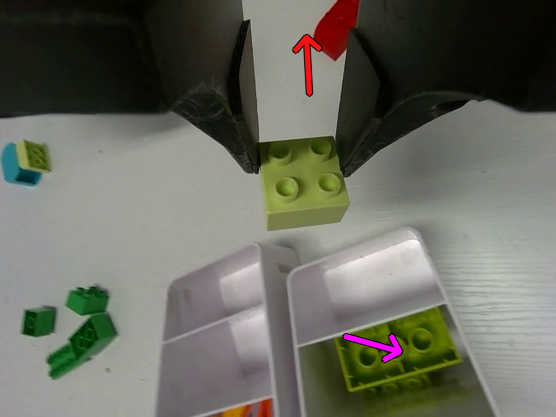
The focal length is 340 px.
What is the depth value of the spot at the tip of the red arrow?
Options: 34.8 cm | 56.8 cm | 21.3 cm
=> 34.8 cm
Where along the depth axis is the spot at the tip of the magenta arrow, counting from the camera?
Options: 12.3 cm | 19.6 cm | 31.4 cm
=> 19.6 cm
